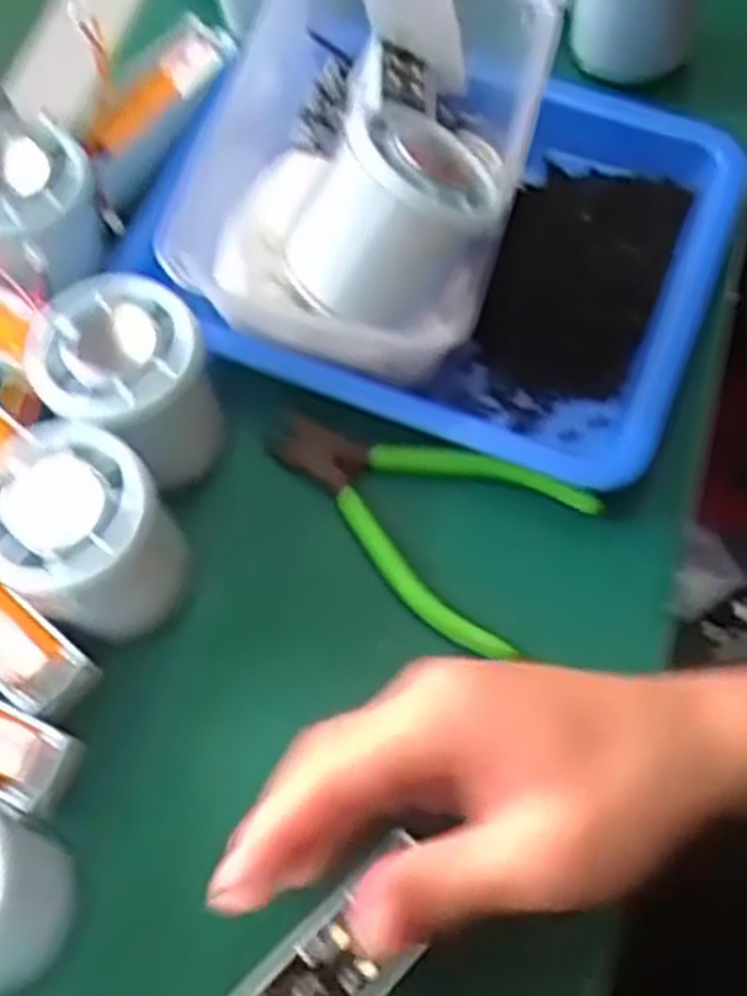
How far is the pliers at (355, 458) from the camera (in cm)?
37.4
